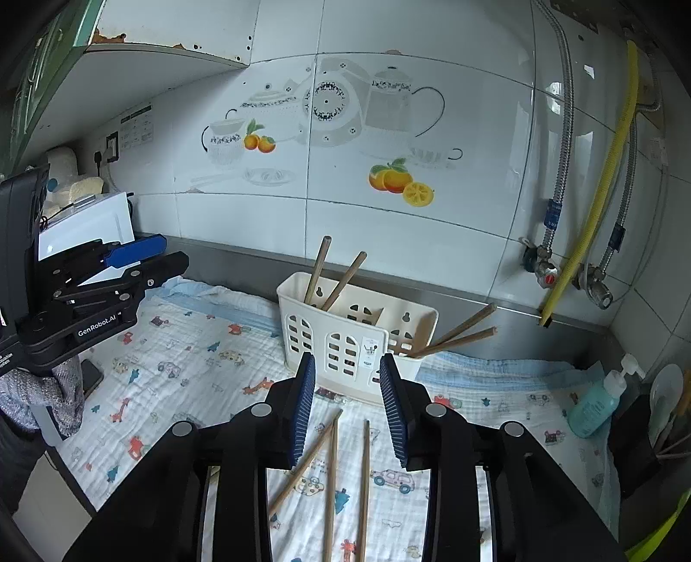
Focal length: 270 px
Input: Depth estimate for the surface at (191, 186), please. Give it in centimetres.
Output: Approximately 46.0 centimetres.
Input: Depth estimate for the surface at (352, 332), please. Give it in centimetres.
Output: Approximately 29.7 centimetres.
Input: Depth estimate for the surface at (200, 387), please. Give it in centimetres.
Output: Approximately 34.4 centimetres.
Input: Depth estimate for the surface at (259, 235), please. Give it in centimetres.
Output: Approximately 47.8 centimetres.
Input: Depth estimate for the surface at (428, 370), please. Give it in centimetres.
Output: Approximately 41.6 centimetres.
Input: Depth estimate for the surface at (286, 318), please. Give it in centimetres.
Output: Approximately 34.0 centimetres.
